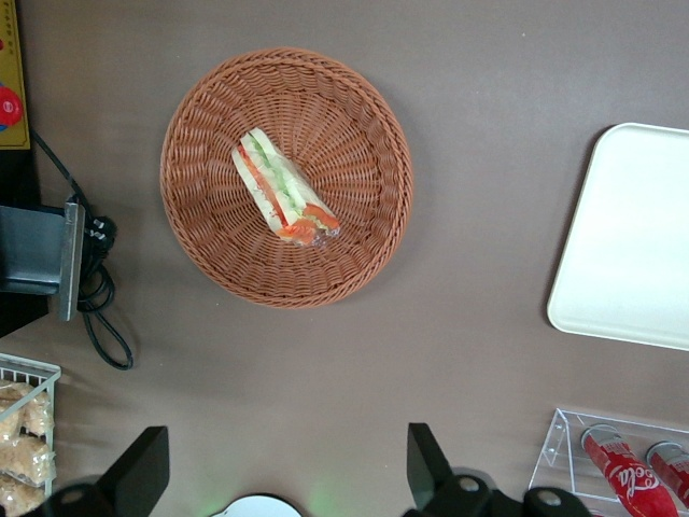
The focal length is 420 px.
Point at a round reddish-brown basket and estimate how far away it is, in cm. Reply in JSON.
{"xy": [215, 259], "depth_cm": 52.4}
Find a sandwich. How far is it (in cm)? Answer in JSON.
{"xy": [285, 198], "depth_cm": 42.2}
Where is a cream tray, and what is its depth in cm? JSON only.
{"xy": [635, 248], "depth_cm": 51.8}
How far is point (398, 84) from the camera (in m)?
0.487
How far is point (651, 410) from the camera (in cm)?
57.9
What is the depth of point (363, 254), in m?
0.513
